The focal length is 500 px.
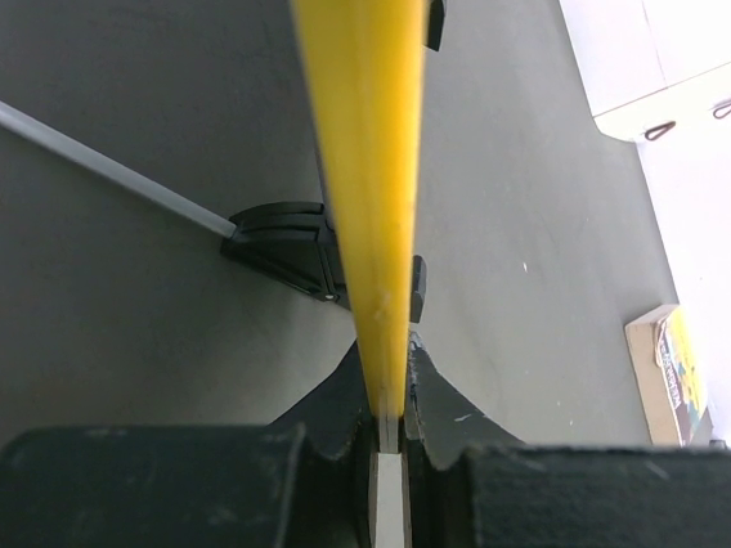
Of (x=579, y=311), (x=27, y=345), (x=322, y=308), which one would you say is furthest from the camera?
(x=579, y=311)

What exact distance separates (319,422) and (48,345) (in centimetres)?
7.5

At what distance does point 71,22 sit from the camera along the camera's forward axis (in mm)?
137

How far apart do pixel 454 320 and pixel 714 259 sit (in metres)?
0.652

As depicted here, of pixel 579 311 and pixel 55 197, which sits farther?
pixel 579 311

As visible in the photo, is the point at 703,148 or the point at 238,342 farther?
the point at 703,148

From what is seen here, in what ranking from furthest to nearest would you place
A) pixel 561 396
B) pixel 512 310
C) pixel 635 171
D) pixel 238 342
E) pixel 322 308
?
pixel 635 171, pixel 561 396, pixel 512 310, pixel 322 308, pixel 238 342

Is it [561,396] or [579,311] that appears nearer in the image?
[561,396]

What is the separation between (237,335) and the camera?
15.6cm

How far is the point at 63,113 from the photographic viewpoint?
130 mm

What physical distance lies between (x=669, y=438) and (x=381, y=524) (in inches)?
18.10

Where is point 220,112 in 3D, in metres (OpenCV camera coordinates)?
(-0.048, -0.053, 0.168)

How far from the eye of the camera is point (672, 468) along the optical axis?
0.104ft

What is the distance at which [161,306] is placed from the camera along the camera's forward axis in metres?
0.140

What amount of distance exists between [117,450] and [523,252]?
31.8 cm

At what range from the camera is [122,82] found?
144 mm

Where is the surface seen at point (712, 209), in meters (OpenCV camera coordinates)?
(0.500, -0.094, 0.698)

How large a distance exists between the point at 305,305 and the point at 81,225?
7.4cm

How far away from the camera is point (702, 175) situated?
700 millimetres

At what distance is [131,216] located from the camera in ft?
0.456

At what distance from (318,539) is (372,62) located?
0.137 feet

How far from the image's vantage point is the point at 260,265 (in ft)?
0.498

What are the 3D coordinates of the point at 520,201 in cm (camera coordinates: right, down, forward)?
(10.7, -5.0, 34.1)
